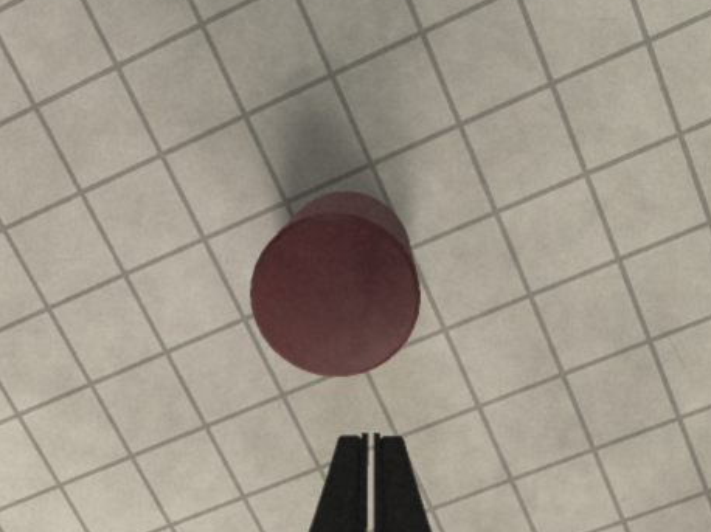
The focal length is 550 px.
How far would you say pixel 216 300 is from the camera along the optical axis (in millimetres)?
194

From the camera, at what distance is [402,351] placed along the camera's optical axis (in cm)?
19.5

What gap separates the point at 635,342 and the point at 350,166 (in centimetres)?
11.6

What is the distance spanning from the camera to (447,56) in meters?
0.169

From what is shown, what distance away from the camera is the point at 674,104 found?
0.170 metres

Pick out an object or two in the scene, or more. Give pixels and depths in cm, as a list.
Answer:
- cylinder (337, 286): 14.0 cm

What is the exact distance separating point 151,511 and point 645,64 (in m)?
0.236

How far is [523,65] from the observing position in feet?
0.555

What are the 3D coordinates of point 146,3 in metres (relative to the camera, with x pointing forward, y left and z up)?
(0.170, 0.067, 0.084)

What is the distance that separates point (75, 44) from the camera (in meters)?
0.174

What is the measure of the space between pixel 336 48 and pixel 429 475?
155mm

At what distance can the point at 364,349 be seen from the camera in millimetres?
144

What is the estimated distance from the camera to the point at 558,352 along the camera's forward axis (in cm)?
19.3

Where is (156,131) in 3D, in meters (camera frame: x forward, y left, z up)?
(0.180, 0.066, 0.045)
